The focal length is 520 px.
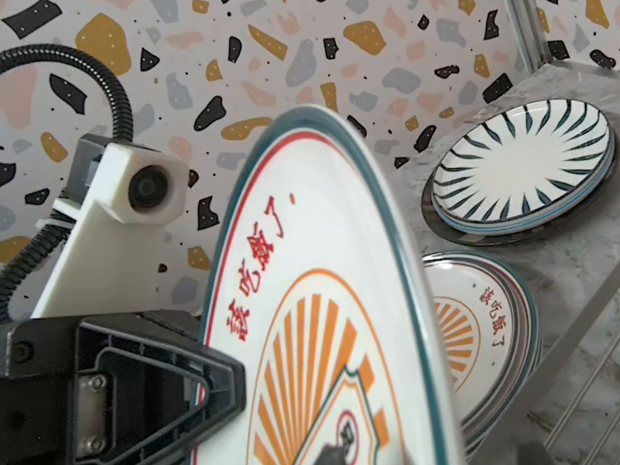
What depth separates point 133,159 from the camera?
0.254 m

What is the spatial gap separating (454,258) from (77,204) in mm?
316

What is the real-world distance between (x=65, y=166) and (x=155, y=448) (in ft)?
1.820

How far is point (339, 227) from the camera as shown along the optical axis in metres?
0.132

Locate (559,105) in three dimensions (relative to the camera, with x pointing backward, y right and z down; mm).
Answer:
(-557, 294, -140)

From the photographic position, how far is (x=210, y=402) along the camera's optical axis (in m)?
0.212

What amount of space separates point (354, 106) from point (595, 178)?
1.311ft

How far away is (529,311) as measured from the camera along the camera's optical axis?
0.380 meters

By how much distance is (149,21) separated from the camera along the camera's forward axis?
670 millimetres

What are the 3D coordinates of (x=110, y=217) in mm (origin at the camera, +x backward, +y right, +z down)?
(-264, -86, -9)

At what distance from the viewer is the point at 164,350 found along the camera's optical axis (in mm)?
229

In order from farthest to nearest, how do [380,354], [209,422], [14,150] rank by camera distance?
[14,150] → [209,422] → [380,354]

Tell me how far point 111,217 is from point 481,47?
679 mm

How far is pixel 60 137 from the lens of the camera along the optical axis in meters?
0.696

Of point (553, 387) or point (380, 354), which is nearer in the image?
point (380, 354)

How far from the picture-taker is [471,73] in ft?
2.574

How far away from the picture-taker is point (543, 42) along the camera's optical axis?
0.761 m

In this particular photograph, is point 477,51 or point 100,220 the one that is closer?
point 100,220

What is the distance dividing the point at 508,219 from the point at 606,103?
0.255 metres

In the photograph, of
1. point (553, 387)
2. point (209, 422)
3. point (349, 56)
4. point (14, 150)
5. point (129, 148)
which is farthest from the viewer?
point (349, 56)

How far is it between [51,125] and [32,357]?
1.705 ft

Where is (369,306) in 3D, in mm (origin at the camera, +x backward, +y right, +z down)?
(-115, 14, 15)

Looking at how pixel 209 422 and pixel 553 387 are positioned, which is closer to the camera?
pixel 209 422
